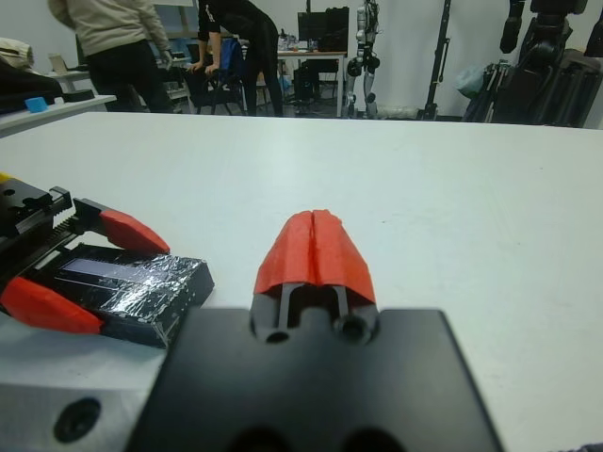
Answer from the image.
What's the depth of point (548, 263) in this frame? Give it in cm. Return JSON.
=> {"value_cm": 20.6}
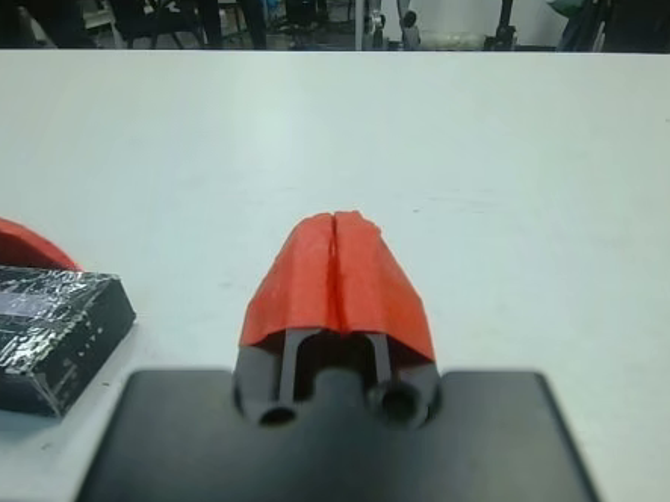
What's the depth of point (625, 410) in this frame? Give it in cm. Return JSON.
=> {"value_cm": 15.6}
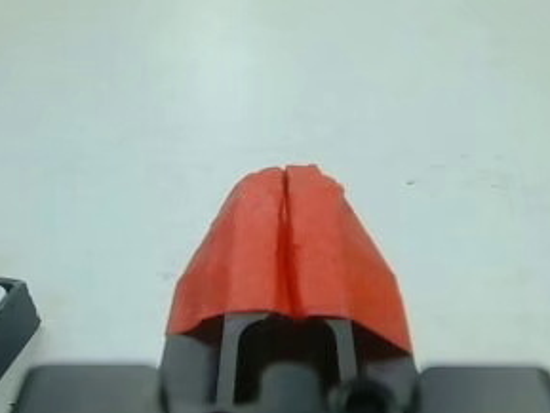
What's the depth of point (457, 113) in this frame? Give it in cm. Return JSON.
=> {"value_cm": 34.7}
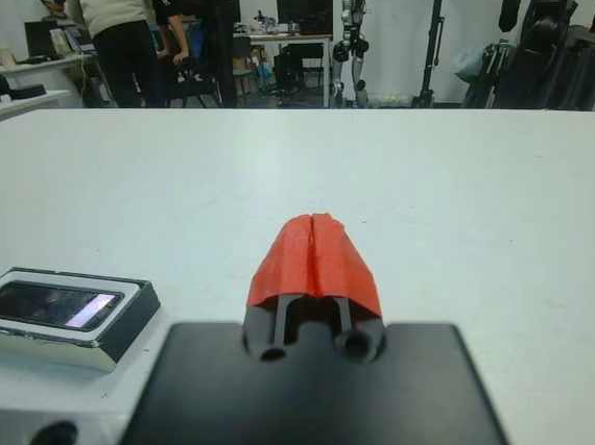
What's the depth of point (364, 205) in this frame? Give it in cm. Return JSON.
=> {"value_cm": 30.6}
